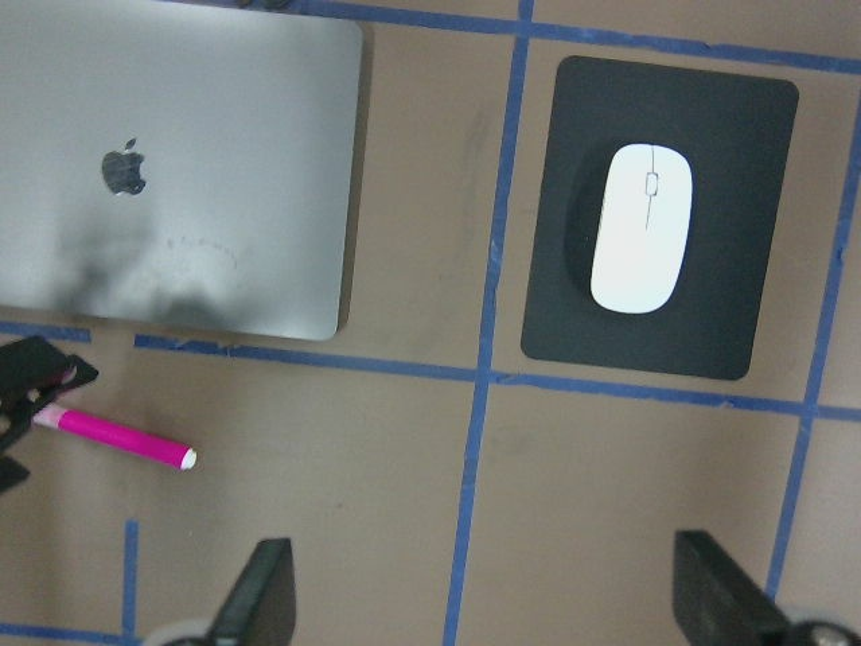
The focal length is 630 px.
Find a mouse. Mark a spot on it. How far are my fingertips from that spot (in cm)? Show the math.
Where the fingertips would meet: at (479, 548), depth ≈ 16.0 cm
Mouse: at (643, 225), depth ≈ 41.0 cm
Ahead = object depth - fingertip depth = 41.0 - 16.0 = 25.0 cm
Right of the fingertips ≈ 12.6 cm
Down from the fingertips ≈ -12.2 cm
Total distance = √(ahead² + right² + down²) = √(25.0² + 12.6² + (-12.2)²) = 30.5 cm
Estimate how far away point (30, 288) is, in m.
0.432
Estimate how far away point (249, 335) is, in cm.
44.6
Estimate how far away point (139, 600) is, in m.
0.476
